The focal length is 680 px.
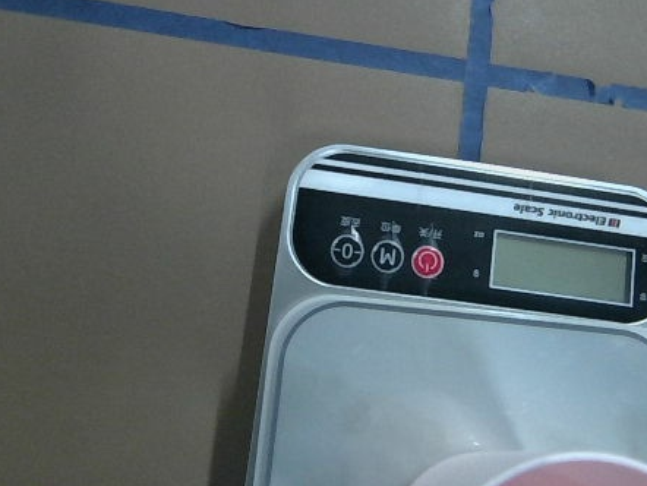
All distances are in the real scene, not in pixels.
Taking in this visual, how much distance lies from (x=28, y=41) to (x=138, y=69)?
42mm

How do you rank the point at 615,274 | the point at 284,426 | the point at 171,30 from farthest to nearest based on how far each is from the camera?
1. the point at 171,30
2. the point at 615,274
3. the point at 284,426

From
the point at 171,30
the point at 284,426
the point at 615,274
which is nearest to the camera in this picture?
the point at 284,426

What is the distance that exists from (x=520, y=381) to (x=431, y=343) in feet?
0.108

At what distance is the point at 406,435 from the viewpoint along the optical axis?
0.223 m

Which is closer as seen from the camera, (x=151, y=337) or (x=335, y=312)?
(x=335, y=312)

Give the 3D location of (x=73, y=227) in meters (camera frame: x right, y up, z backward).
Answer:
(-0.092, 0.006, -0.256)

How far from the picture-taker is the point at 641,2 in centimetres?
28.2

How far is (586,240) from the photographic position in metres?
0.247

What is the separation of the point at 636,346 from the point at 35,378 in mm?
211

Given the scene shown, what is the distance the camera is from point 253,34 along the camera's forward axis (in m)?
0.268

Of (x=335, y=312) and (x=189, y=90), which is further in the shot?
(x=189, y=90)

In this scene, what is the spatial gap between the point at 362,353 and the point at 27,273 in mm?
126

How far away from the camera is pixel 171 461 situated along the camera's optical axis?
249 mm

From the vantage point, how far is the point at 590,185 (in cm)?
25.0

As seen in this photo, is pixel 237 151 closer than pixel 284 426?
No

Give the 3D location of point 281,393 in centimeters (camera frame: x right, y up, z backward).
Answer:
(-1.3, -4.8, -22.1)

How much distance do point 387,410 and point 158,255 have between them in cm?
10.2

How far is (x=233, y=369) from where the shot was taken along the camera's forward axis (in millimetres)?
253

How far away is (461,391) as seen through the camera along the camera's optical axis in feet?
0.740

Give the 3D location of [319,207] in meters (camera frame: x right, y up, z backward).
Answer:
(-0.001, 0.013, -0.242)

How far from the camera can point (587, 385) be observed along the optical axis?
228 millimetres

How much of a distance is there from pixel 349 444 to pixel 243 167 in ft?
0.359
